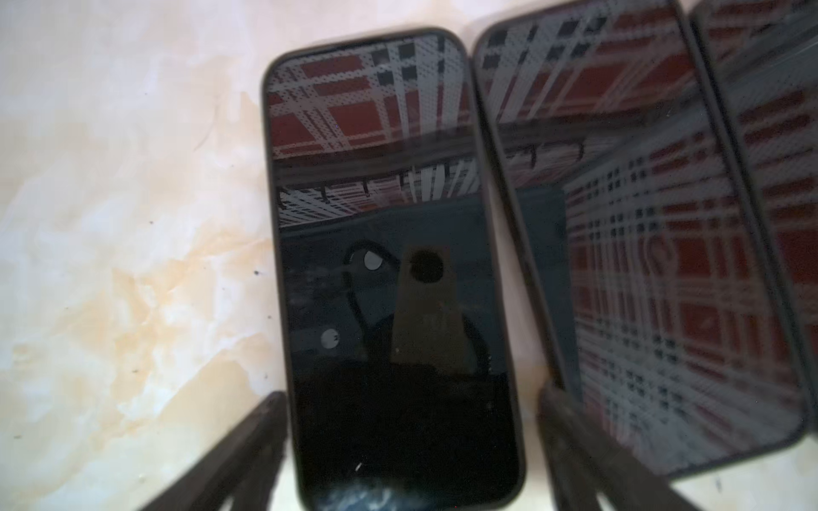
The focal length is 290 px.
<question>how far is the phone located at x=401, y=377 off the gripper centerline, left or right? Tell me briefly.</question>
<answer>Probably 0.3 centimetres to the left.</answer>
<question>What's the approach distance from the fingertips to the phone located at x=401, y=377? Tell me briefly.</question>
<answer>About 0.6 centimetres, forward only.</answer>
